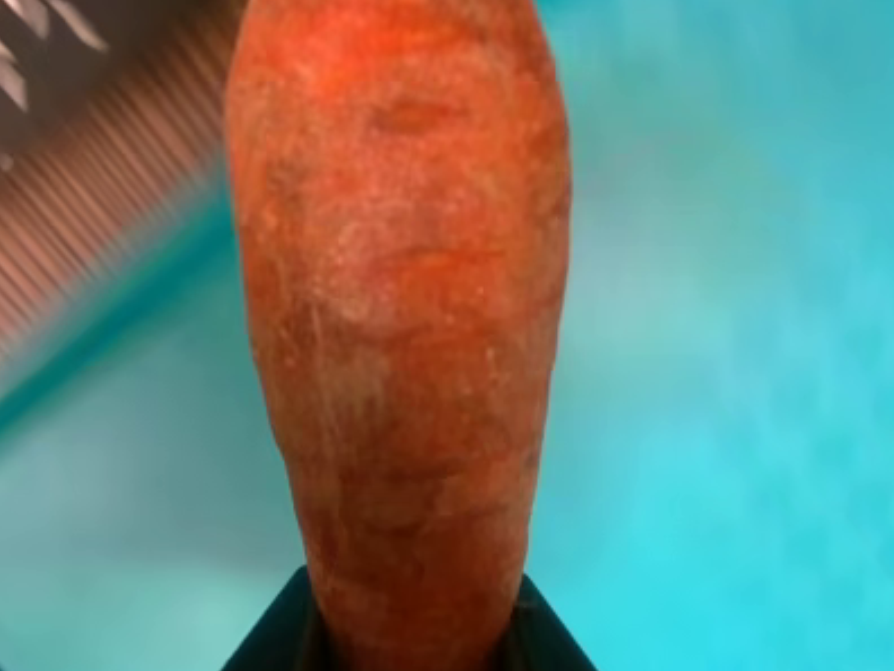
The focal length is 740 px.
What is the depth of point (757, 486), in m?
0.179
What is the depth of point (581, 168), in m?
0.157
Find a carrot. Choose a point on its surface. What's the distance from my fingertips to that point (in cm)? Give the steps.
Where the fingertips would meet: at (405, 605), depth ≈ 9.5 cm
Carrot: at (398, 150), depth ≈ 6.3 cm
Ahead = object depth − fingertip depth = 6.3 − 9.5 = -3.2 cm
Right of the fingertips ≈ 0.0 cm
Down from the fingertips ≈ -5.0 cm
Distance = √(ahead² + right² + down²) = √((-3.2)² + 0.0² + (-5.0)²) = 5.9 cm
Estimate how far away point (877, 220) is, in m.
0.164
